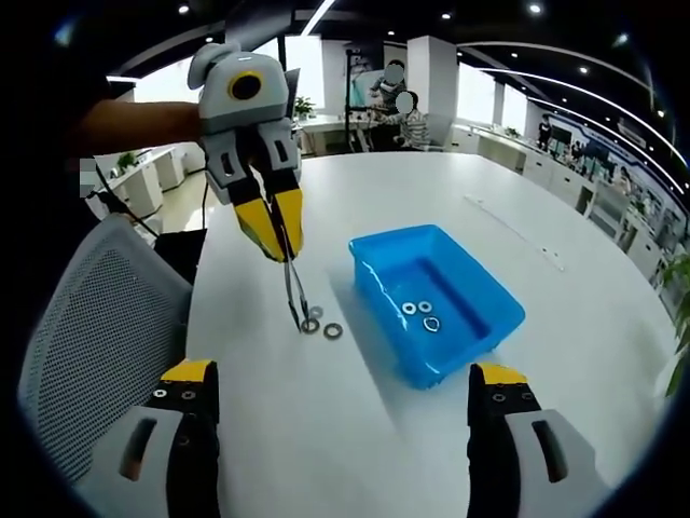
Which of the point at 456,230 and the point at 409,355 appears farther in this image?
the point at 456,230

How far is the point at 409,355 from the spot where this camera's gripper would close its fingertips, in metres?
0.06

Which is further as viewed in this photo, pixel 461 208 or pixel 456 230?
pixel 461 208

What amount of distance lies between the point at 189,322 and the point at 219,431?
0.457ft

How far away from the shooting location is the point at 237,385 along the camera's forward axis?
0.17m

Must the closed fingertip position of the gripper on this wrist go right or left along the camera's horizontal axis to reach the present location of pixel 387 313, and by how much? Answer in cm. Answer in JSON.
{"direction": "right", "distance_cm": 3.2}

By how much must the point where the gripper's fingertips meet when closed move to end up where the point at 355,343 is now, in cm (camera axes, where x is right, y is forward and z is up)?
(0.4, 8.5, -1.6)

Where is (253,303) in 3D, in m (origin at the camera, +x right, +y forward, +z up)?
(-0.109, 0.247, -0.047)

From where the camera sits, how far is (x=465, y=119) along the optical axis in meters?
3.63

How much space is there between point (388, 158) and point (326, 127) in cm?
153.7

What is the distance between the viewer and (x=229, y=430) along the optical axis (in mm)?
135

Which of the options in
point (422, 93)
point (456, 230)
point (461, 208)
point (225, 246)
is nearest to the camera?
point (225, 246)

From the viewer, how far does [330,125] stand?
1.90m

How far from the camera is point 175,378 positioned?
0.246ft

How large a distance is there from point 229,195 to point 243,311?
14.3 centimetres

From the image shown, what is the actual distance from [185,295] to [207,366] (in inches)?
8.65

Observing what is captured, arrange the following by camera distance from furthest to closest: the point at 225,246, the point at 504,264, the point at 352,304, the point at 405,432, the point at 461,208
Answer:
the point at 461,208
the point at 225,246
the point at 504,264
the point at 352,304
the point at 405,432

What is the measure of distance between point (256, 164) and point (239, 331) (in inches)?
6.62

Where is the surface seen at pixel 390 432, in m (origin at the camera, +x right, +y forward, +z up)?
(0.035, 0.142, -0.134)

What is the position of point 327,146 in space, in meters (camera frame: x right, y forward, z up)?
(-0.251, 2.621, 1.489)

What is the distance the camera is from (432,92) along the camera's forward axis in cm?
304.0

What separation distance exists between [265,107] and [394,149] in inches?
90.66

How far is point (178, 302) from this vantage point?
9.42 inches

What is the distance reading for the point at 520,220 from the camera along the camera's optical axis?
1.355 feet

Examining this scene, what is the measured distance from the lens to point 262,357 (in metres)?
0.20

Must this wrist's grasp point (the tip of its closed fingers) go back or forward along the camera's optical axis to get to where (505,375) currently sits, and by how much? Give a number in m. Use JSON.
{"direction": "back", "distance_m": 0.048}

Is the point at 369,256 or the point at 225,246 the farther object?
the point at 225,246
